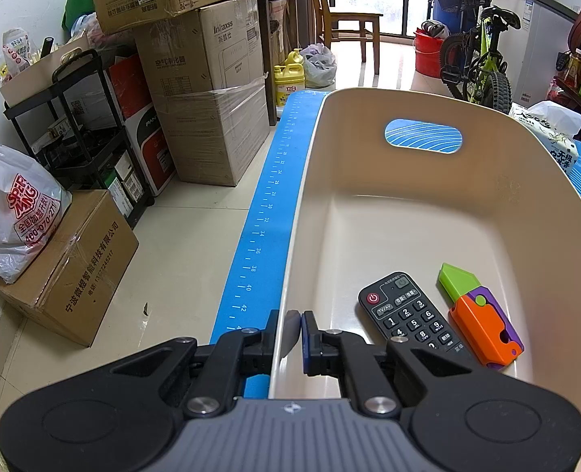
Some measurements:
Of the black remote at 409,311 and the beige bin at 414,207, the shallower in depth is the black remote.
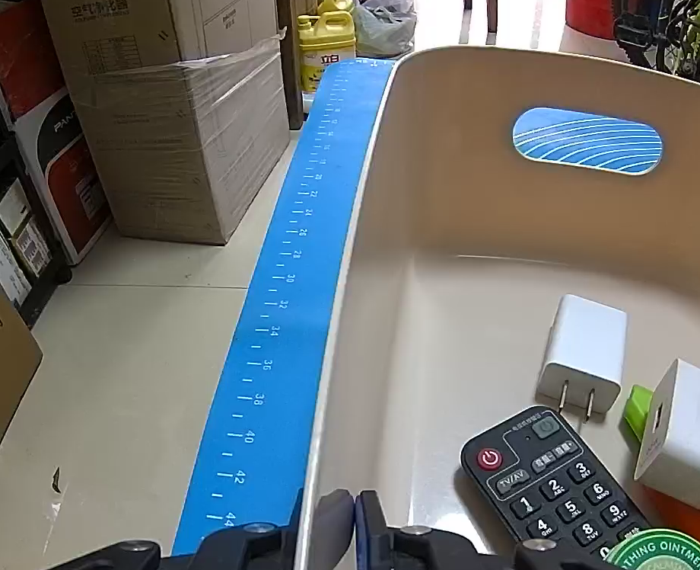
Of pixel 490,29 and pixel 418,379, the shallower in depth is pixel 418,379.
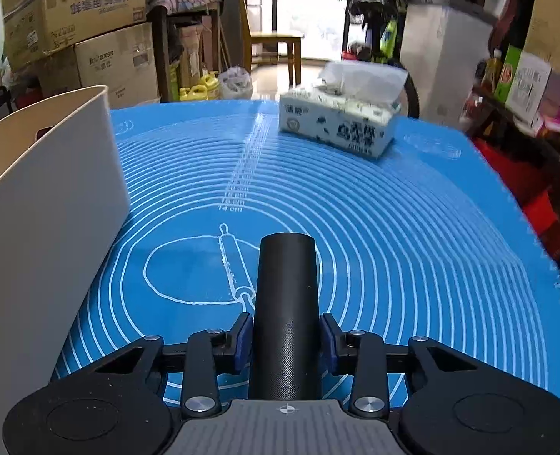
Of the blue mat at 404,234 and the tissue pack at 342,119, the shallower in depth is the blue mat.
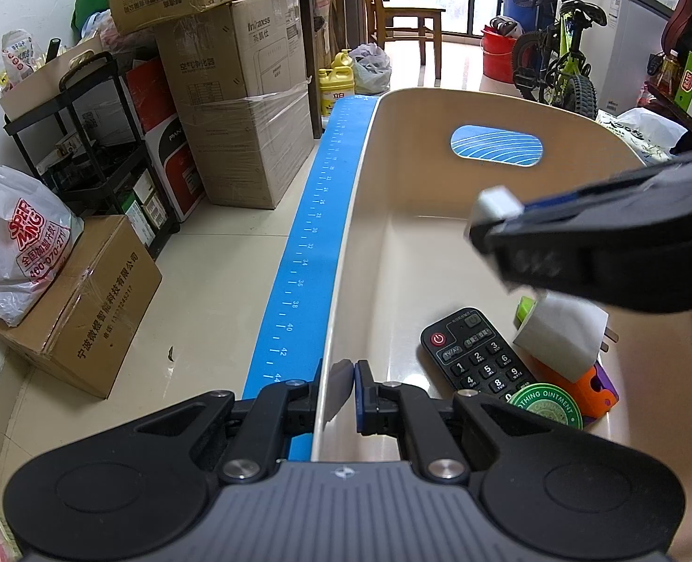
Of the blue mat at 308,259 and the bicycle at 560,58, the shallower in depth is the blue mat.
